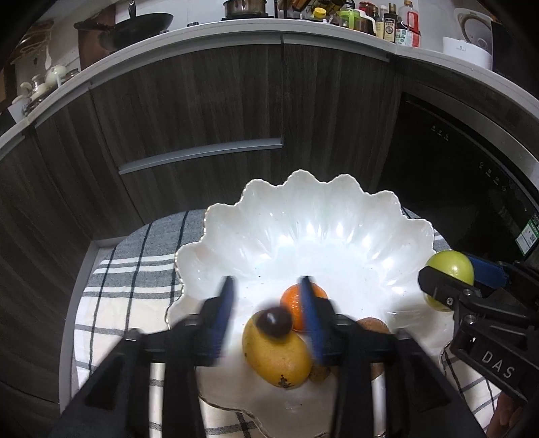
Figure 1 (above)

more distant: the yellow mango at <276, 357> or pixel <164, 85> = Pixel <164, 85>
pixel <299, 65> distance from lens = 44.6 cm
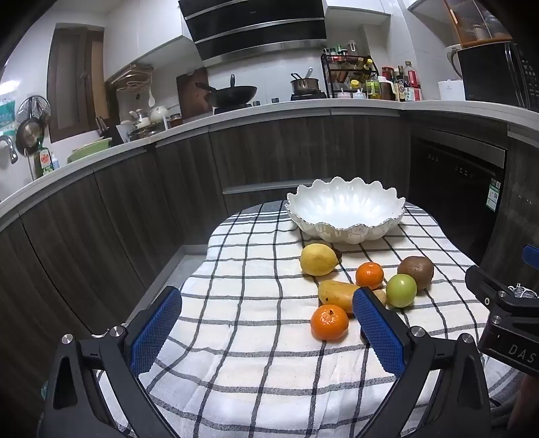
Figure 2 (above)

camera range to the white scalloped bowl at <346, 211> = 52.8 cm
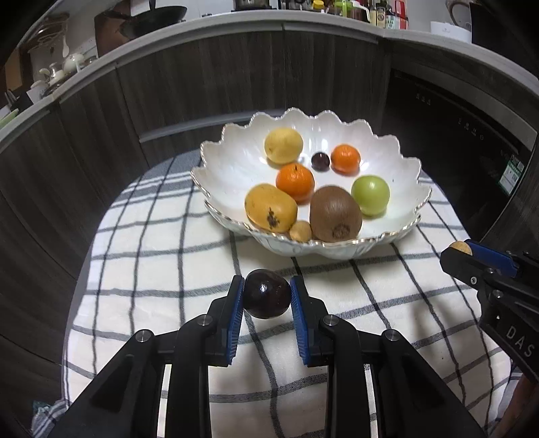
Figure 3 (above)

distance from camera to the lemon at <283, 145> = 27.2 cm
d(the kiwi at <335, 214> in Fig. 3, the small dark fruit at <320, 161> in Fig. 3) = 13.7 cm
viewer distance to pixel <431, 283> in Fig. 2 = 26.0 cm
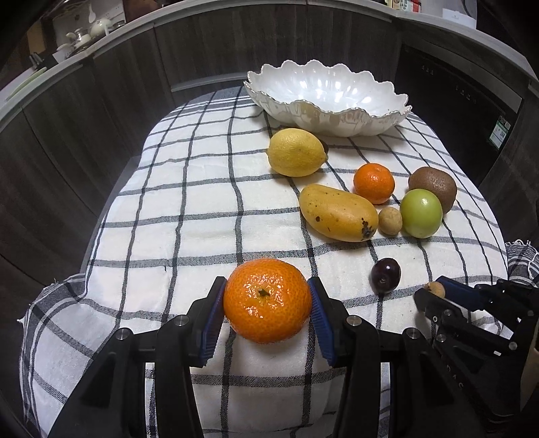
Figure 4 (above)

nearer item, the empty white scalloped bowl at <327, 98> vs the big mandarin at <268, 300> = The big mandarin
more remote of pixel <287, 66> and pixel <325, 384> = Pixel <287, 66>
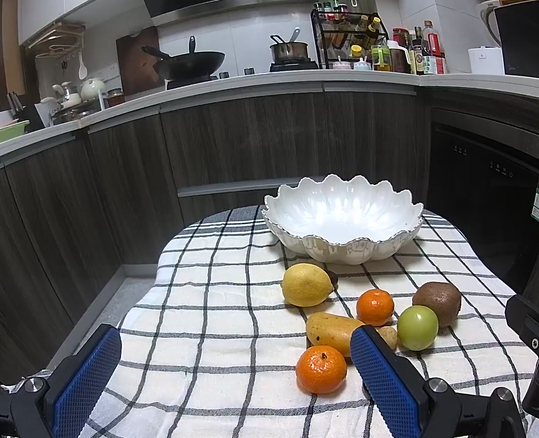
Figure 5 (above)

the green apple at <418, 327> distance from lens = 24.0 cm
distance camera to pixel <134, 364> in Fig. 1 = 4.7 cm
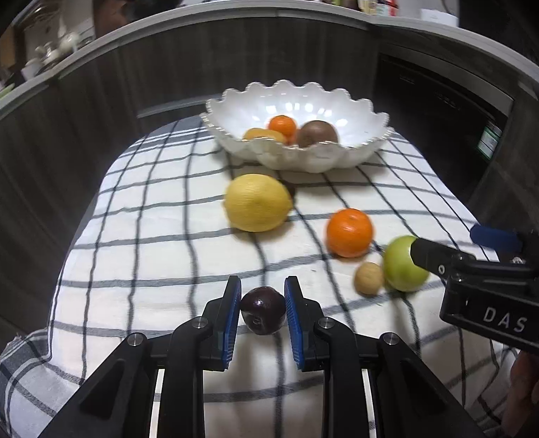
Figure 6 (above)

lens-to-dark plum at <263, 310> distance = 10.6 cm
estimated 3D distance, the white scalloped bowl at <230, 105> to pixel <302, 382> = 39.9 cm
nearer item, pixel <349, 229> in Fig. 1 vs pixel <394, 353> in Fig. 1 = Pixel <394, 353> in Fig. 1
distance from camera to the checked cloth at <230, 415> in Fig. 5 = 20.4 cm
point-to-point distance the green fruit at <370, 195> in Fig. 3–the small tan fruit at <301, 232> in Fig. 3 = 9.2 cm
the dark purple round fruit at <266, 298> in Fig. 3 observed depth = 10.9 cm
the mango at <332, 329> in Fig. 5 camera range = 25.7 cm
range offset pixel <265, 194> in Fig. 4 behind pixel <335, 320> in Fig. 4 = 14.3 cm
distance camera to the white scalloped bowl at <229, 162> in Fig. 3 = 27.7 cm
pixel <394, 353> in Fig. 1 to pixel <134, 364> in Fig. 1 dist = 9.1 cm
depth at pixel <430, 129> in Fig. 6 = 48.0 cm
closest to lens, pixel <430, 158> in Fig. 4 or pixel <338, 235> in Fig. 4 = Pixel <338, 235> in Fig. 4
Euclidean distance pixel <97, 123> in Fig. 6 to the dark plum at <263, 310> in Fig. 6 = 105.2 cm
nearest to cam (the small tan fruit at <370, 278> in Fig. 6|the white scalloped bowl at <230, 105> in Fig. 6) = The small tan fruit
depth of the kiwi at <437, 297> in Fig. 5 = 26.7 cm
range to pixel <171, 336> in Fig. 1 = 6.4 cm
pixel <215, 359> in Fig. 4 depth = 13.0 cm
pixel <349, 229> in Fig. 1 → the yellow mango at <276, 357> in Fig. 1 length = 18.4 cm
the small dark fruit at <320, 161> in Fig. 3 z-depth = 28.4 cm
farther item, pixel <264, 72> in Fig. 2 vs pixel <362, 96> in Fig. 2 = Pixel <264, 72> in Fig. 2
